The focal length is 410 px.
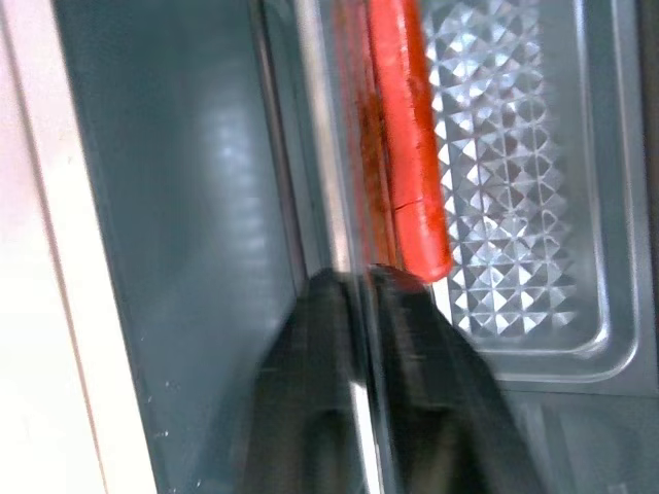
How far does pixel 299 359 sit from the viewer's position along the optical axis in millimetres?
64

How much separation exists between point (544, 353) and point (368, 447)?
0.20 metres

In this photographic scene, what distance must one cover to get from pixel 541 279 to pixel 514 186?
57mm

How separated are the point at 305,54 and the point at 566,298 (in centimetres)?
21.4

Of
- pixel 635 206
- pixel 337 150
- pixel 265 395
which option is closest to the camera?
pixel 265 395

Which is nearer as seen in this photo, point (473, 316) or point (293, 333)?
point (293, 333)

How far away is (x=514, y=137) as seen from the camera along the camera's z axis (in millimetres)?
238

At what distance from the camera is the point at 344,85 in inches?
3.60

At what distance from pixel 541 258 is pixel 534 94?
9.5cm

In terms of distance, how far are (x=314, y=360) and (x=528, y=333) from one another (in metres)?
0.22

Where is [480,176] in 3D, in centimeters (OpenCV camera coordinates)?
(9.6, -4.3, 25.0)

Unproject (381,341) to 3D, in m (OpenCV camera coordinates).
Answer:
(0.010, 0.017, 0.072)

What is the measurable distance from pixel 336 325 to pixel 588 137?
8.60 inches

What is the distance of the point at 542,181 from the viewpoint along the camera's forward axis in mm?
234

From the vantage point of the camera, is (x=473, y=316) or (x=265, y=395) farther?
(x=473, y=316)

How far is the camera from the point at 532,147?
0.767ft

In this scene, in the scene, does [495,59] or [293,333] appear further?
[495,59]

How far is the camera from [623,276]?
8.56 inches

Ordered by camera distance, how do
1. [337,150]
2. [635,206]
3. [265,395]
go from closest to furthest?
[265,395] < [337,150] < [635,206]

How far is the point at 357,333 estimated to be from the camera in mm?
82

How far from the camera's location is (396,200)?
0.12 m

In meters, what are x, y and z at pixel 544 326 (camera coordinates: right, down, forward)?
(0.129, 0.047, 0.238)

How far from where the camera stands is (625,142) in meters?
0.21
